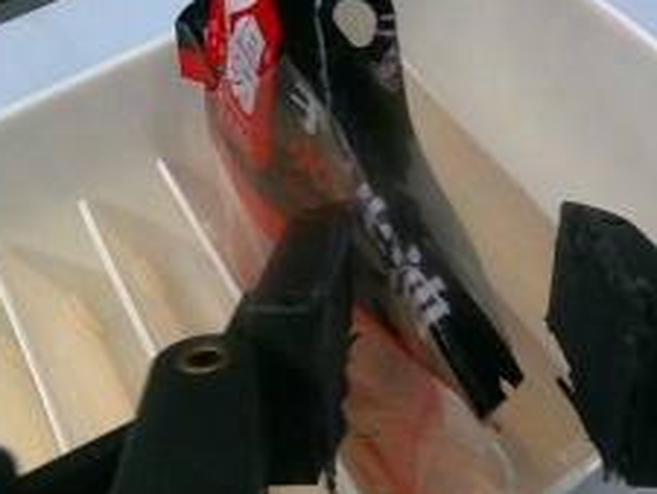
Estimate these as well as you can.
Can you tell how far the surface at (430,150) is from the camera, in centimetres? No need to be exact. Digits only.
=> 21
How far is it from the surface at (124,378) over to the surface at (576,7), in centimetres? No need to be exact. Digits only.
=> 18
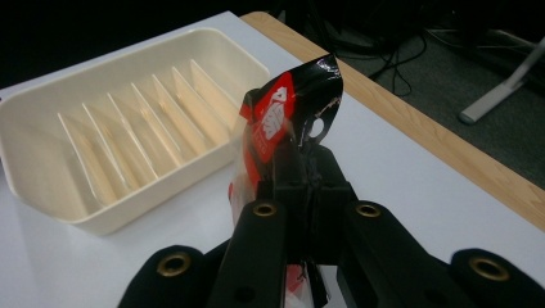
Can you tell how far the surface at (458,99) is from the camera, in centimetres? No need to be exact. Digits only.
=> 132
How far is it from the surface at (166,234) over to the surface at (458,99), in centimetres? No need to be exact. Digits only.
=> 148
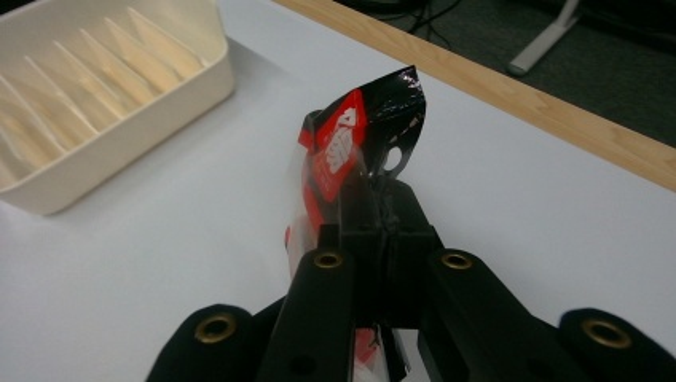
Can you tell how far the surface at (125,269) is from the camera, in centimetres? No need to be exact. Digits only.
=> 26
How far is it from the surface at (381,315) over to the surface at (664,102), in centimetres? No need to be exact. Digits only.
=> 158
